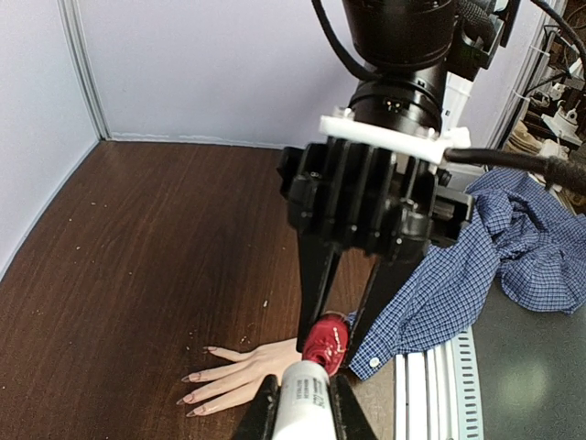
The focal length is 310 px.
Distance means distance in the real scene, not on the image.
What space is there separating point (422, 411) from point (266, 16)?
0.694 m

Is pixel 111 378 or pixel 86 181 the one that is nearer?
pixel 111 378

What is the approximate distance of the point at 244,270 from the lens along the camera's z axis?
0.456 metres

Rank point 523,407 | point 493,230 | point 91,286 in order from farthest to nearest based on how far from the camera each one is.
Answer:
point 493,230, point 91,286, point 523,407

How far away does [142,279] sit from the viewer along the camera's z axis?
43.1 cm

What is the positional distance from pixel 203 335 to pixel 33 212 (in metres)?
0.500

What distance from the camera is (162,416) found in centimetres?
30.6

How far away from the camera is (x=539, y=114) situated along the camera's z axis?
3.247ft

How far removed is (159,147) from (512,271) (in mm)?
762

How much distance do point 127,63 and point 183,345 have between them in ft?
2.060

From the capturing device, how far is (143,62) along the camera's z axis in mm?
573

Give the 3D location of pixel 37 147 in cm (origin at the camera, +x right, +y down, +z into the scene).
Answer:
(-57.7, -17.9, 48.6)

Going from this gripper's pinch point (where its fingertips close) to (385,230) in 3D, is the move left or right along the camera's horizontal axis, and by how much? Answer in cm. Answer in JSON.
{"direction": "right", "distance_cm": 1.8}

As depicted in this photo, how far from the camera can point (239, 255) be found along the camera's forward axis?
47.3 cm

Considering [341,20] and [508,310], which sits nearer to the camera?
[508,310]

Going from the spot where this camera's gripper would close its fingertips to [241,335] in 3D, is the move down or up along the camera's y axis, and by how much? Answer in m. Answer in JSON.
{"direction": "down", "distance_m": 0.088}

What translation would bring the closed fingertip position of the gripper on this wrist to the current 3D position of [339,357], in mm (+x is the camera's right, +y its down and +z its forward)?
(17, 9, 46)

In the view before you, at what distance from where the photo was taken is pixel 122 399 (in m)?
0.310

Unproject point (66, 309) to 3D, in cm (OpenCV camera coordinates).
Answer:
(-37.0, 12.6, 37.8)

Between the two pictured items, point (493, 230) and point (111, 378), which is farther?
point (493, 230)

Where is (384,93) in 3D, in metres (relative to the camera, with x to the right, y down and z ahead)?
(0.045, -0.075, 0.155)

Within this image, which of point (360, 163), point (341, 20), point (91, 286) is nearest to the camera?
point (360, 163)

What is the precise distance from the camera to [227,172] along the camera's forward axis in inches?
23.67

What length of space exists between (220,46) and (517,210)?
68.6 centimetres

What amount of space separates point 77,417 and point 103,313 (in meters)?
0.161

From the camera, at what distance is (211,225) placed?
20.02 inches

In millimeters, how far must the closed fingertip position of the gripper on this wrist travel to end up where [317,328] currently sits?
51
